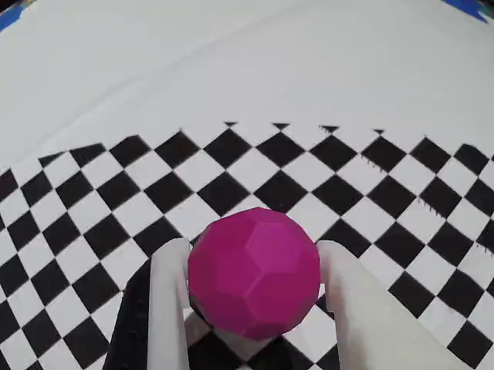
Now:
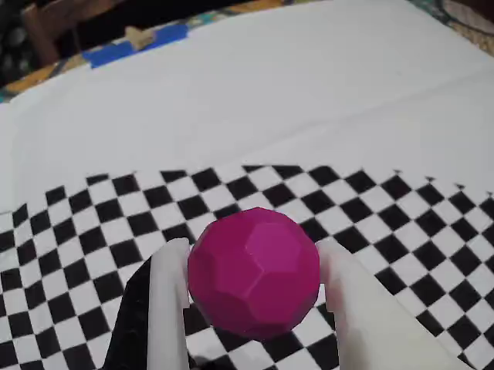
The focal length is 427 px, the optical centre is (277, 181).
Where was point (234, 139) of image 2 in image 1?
[34, 127]
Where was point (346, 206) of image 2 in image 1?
[155, 190]
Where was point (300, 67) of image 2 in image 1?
[122, 19]
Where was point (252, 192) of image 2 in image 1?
[45, 192]
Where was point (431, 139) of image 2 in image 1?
[285, 71]
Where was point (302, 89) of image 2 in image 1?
[119, 44]
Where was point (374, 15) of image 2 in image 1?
out of view
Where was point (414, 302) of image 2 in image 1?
hidden
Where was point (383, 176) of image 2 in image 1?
[209, 135]
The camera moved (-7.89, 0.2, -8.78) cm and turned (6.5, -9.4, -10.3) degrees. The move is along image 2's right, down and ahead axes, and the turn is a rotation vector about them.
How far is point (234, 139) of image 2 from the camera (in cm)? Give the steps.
In image 1: (34, 127)
Lens distortion: too large to triangulate
Estimated depth ≈ 35.2 cm
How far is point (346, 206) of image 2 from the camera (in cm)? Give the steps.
In image 1: (155, 190)
Lens distortion: too large to triangulate
Estimated depth ≈ 30.3 cm
